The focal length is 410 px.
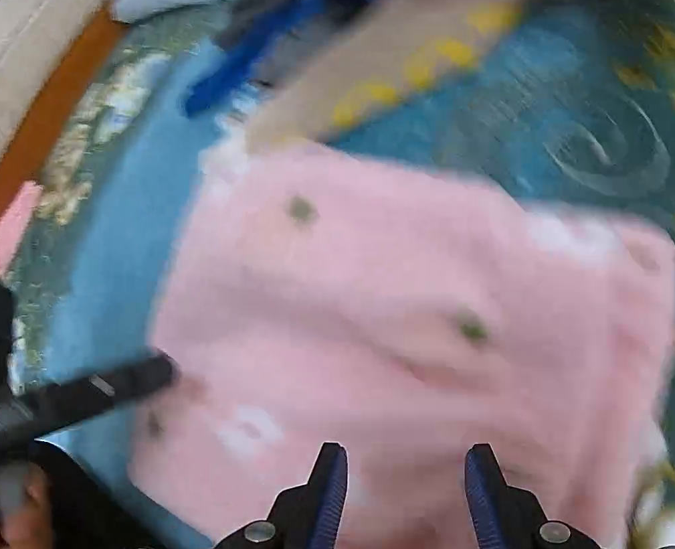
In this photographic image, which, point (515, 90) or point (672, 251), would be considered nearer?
point (672, 251)

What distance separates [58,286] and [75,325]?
11.2 cm

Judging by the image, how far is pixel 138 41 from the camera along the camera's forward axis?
746 millimetres

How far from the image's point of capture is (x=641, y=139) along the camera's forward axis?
19.9cm

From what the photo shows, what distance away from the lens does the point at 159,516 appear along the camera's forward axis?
29.3cm

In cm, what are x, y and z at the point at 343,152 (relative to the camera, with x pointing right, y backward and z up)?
(0.3, -30.8, 9.4)

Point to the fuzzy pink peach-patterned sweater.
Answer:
(412, 343)

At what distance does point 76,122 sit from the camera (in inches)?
30.20

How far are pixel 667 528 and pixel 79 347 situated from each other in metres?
0.623

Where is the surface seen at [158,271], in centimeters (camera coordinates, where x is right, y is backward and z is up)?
(-19.3, -41.6, 0.9)

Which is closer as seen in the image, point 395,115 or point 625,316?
point 625,316

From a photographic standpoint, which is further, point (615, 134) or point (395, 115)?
point (395, 115)

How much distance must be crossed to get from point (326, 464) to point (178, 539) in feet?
0.899

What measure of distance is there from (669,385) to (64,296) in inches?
27.99

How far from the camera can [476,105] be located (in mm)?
265

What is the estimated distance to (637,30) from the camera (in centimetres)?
22.1

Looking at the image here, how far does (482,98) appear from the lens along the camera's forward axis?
26.5 centimetres

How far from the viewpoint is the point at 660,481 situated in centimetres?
13.4
